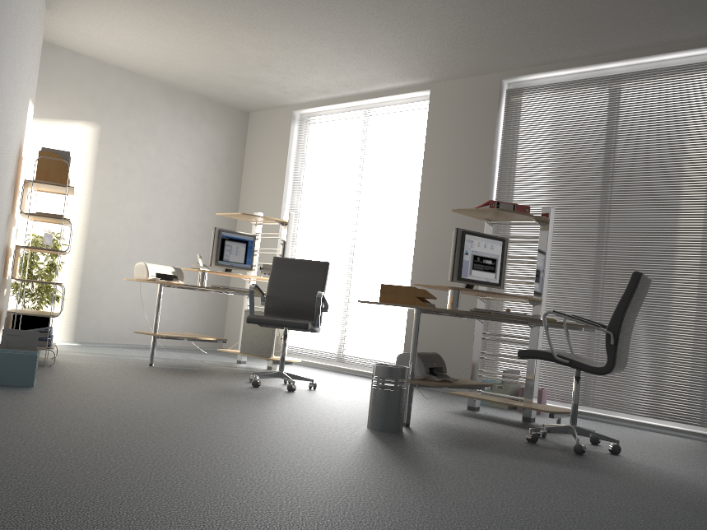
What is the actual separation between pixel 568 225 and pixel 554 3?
1.85m

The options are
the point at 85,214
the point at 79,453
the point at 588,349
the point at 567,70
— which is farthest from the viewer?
the point at 85,214

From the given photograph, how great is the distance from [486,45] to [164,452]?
14.8 ft

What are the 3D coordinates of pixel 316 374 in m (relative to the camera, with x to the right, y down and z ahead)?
(-0.37, 1.08, 7.20)

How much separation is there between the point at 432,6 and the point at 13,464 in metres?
4.35

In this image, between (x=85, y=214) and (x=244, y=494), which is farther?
(x=85, y=214)

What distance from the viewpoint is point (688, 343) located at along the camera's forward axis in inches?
215

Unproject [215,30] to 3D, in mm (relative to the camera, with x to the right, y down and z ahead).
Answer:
(-1224, -2071, 6474)

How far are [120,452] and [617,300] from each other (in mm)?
4273

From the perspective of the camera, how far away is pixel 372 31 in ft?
20.1

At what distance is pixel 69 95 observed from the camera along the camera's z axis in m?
7.43

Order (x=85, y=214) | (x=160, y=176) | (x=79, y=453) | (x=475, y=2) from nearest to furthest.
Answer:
(x=79, y=453) < (x=475, y=2) < (x=85, y=214) < (x=160, y=176)

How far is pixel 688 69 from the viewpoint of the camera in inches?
225

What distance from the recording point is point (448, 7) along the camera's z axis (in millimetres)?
5496

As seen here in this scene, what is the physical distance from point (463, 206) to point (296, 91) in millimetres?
2453

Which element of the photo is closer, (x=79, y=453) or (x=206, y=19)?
(x=79, y=453)

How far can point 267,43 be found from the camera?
6646mm

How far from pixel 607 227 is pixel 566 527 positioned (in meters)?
3.91

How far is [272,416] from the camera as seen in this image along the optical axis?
4246mm

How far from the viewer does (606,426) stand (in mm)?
5470

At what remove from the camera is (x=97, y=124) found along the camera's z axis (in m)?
7.67

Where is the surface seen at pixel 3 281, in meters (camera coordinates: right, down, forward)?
(-2.67, 0.12, 5.55)
